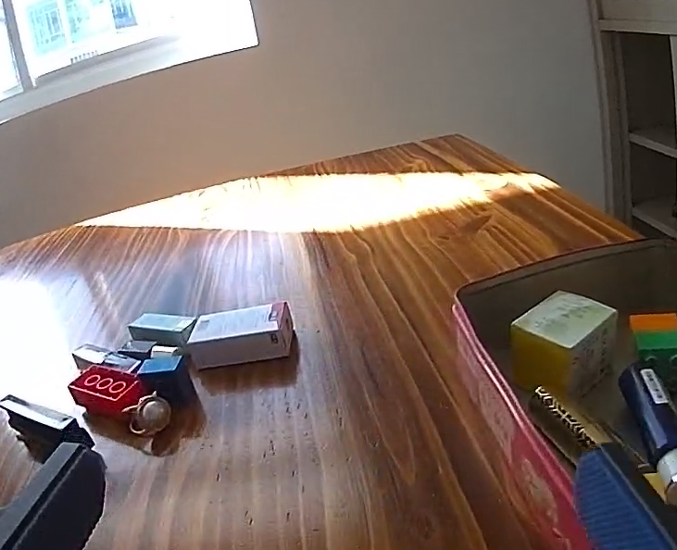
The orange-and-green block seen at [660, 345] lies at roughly 28.1 centimetres from the camera.
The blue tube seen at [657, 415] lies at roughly 24.3 centimetres from the camera.
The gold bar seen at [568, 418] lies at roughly 26.3 centimetres from the camera.
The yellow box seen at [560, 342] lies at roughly 28.7 centimetres from the camera.
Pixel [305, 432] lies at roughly 33.7 centimetres from the camera.
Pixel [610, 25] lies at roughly 133.3 centimetres from the camera.
